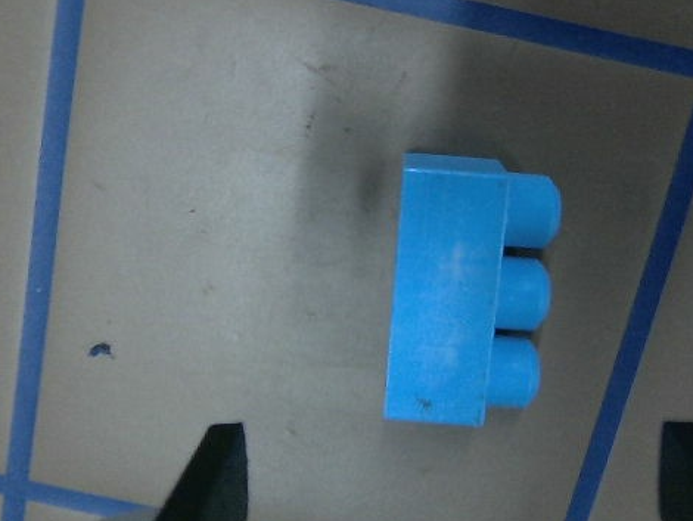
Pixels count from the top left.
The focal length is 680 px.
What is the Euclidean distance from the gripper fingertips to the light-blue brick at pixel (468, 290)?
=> about 8.3 cm
